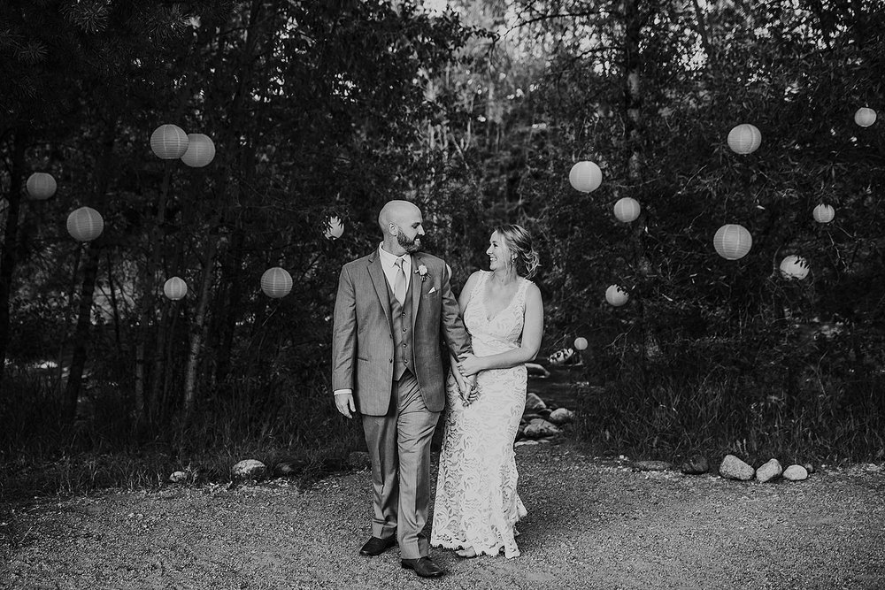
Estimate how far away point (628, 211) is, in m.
6.582
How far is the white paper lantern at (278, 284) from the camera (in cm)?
619.1
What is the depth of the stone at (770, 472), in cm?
582.4
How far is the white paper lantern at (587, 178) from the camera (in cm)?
629.3
